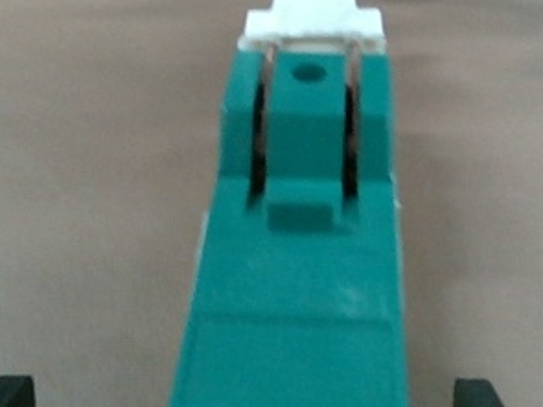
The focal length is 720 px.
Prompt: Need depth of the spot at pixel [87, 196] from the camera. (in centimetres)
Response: 21.5 cm

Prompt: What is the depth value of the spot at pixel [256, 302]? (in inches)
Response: 5.7 in

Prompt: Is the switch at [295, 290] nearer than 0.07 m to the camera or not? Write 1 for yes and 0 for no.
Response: 0

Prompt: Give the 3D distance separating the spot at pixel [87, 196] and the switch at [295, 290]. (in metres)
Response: 0.093 m

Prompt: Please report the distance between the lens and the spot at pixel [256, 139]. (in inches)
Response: 6.8 in

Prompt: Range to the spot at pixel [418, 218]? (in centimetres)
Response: 20.4 cm

